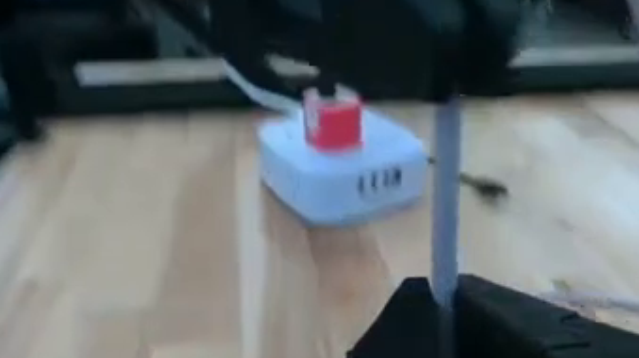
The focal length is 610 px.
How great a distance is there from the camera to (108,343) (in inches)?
11.87

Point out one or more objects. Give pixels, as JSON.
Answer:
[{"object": "cable", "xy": [447, 195]}]

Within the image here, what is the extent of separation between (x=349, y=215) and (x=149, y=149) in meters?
0.207

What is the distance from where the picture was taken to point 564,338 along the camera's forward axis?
0.211 feet

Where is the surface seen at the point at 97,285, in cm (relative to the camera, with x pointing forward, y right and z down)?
(34.8, -12.3, 6.0)

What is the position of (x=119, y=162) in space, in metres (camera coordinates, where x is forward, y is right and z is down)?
(0.504, -0.159, -0.012)

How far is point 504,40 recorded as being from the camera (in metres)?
0.081

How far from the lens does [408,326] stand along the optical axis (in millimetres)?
81

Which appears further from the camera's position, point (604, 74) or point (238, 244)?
point (604, 74)

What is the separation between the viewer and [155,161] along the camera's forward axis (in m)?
0.509

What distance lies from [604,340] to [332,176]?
33.6 centimetres

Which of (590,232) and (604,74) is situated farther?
(604,74)

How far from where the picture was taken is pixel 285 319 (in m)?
0.317

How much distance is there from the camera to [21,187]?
46.4 centimetres

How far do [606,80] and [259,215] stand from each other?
1.579 feet

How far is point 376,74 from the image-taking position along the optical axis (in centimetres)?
9.8

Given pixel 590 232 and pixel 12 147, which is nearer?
pixel 590 232

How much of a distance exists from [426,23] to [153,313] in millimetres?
278
